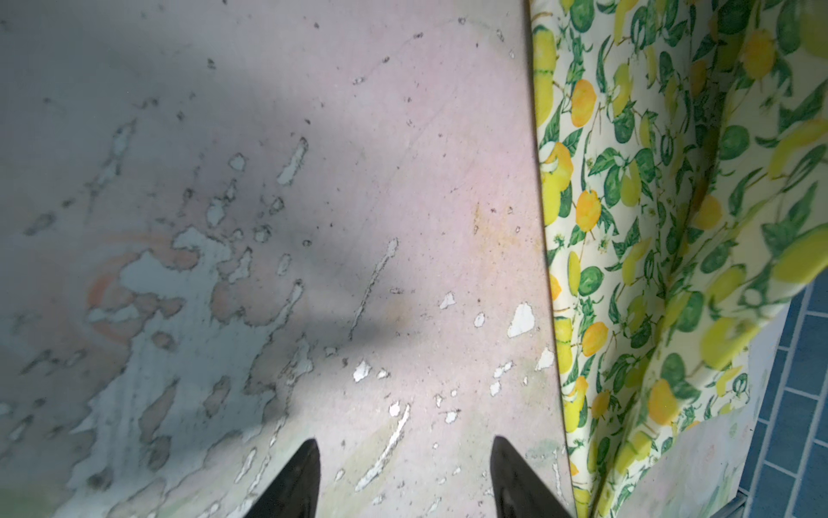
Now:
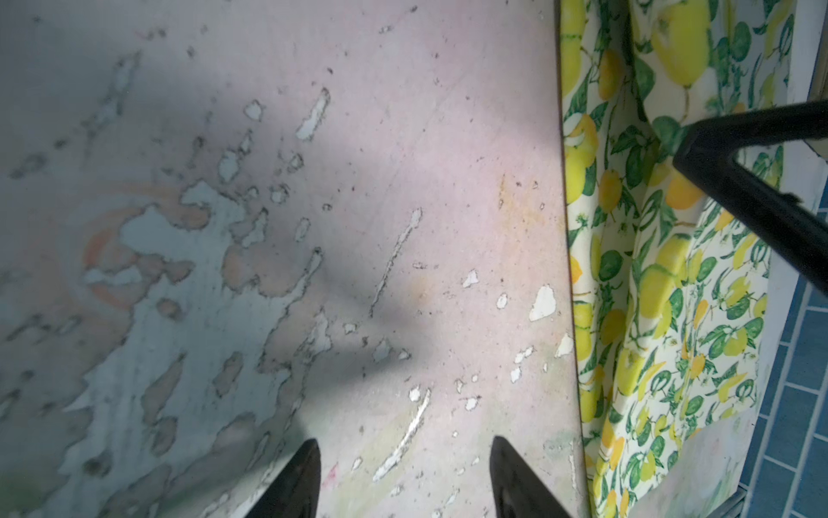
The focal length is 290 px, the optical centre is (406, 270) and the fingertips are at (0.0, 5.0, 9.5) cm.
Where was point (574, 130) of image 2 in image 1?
[549, 157]
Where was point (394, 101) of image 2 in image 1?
[369, 144]
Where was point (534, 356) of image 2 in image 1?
[514, 370]
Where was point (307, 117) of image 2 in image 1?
[287, 164]
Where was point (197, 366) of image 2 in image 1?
[189, 390]
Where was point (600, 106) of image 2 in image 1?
[574, 133]
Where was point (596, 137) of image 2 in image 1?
[570, 162]
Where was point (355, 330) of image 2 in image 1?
[335, 353]
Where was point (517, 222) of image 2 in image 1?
[492, 246]
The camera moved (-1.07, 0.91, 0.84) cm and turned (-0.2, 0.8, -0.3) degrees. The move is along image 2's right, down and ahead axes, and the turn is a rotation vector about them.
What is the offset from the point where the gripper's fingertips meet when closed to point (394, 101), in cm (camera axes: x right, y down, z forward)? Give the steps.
Same point in image 1: (369, 144)
Lens distortion: small
With the camera's turn undone = (369, 144) rotated by (0.2, -0.8, 0.3) degrees = (365, 142)
Shift in y = 142 - 101 = 41 px
Pixels from centre = 142 - 270 = -128 px
Depth = (focal length · move down - pixels from centre · move ahead) / shift = (290 · 0.91 - (-128) · 0.84) / 41 = (263.9 - (-107.52)) / 41 = 371.42 / 41 = 9.1 cm
Right of the camera ≈ -0.4 cm
Down from the camera ≈ -5.0 cm
Offset = (right, down, depth) - fingertips = (-0.4, -5.0, 9.1) - (0.0, 5.0, 9.5) = (-0.4, -10.0, -0.4) cm
Between the fingers? no
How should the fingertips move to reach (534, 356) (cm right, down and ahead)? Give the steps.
Same point in image 1: (514, 370)
Lens distortion: small
With the camera's turn undone = (514, 370) rotated by (0.2, -0.8, 0.3) degrees = (509, 369)
Shift in x = 509 - 534 = -25 px
Pixels from centre = 509 - 406 = 103 px
Depth = (focal length · move right - pixels from centre · move ahead) / shift = (290 · (-1.07) - 103 · 0.84) / (-25) = (-310.3 - 86.52) / (-25) = -396.82 / (-25) = 15.9 cm
Right of the camera ≈ 7.0 cm
Down from the camera ≈ 4.3 cm
Offset = (right, down, depth) - fingertips = (7.0, 4.3, 15.9) - (0.0, 5.0, 9.5) = (7.0, -0.7, 6.4) cm
Between the fingers? no
